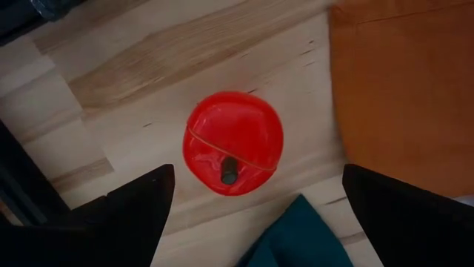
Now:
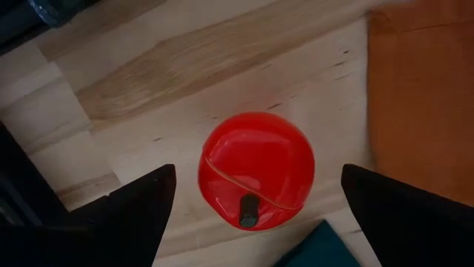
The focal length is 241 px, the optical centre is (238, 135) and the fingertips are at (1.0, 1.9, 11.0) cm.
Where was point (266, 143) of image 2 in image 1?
[242, 114]
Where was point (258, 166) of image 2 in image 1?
[235, 133]
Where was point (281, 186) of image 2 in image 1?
[257, 150]
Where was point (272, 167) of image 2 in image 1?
[247, 135]
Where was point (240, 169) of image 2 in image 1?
[220, 137]
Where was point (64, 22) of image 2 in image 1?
[61, 16]
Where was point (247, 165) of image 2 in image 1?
[226, 133]
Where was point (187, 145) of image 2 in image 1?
[175, 129]
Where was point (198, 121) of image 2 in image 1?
[184, 106]
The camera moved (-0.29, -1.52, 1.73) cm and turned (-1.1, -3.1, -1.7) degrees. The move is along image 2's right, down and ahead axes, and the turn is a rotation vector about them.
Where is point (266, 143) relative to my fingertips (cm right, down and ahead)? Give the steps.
Same point in image 1: (242, 114)
Lens distortion: small
Without the rotation = (242, 114) rotated by (1.1, 3.1, 1.7) degrees = (256, 110)
Parallax in y = 110 - 143 = -33 px
Pixels from centre = 110 - 135 = -25 px
Depth = (focal length · move down - pixels from centre · move ahead) / parallax = (241 · (-1.52) - (-25) · 1.73) / (-33) = (-366.32 - (-43.25)) / (-33) = -323.07 / (-33) = 9.8 cm
Right of the camera = (x - centre x) · depth / focal length = (266 - 238) · 9.8 / 241 = 1.1 cm
Down from the camera = (y - centre y) · depth / focal length = (143 - 135) · 9.8 / 241 = 0.3 cm
From the fingertips = (right, down, depth) - fingertips = (1.1, 0.3, 9.8) - (1.0, 1.9, 11.0) = (0.1, -1.6, -1.2) cm
Between the fingers? no
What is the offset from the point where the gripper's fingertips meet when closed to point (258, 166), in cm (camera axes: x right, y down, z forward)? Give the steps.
Same point in image 1: (235, 133)
Lens distortion: small
Without the rotation = (235, 133) rotated by (1.1, 3.1, 1.7) degrees = (248, 128)
Parallax in y = 128 - 166 = -38 px
Pixels from centre = 128 - 135 = -7 px
Depth = (focal length · move down - pixels from centre · move ahead) / parallax = (241 · (-1.52) - (-7) · 1.73) / (-38) = (-366.32 - (-12.11)) / (-38) = -354.21 / (-38) = 9.3 cm
Right of the camera = (x - centre x) · depth / focal length = (258 - 238) · 9.3 / 241 = 0.8 cm
Down from the camera = (y - centre y) · depth / focal length = (166 - 135) · 9.3 / 241 = 1.2 cm
From the fingertips = (right, down, depth) - fingertips = (0.8, 1.2, 9.3) - (1.0, 1.9, 11.0) = (-0.2, -0.7, -1.7) cm
Between the fingers? maybe
